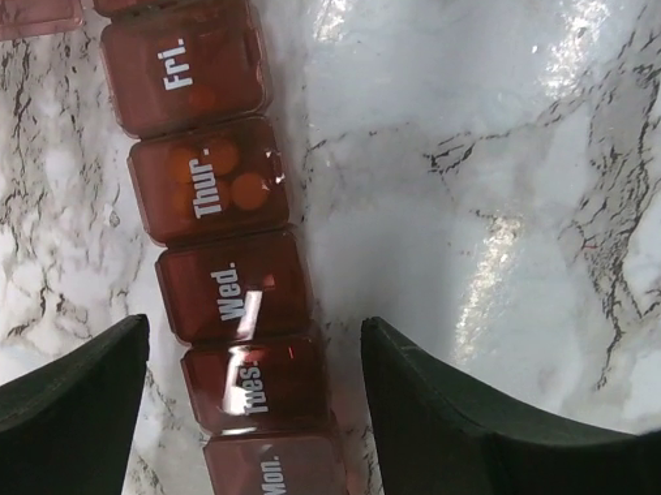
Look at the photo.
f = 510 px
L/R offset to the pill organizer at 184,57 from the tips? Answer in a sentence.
Compared with the fingertips, the pill organizer at 184,57 sits off to the side by 15mm to the left.
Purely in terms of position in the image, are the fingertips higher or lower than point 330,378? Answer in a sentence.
The fingertips are higher in the image.
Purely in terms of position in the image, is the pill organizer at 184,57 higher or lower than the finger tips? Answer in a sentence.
In the image, the pill organizer at 184,57 appears higher than the finger tips.
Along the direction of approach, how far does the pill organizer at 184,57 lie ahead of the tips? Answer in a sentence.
The approach-axis offset between the TCP and the pill organizer at 184,57 is 33mm.
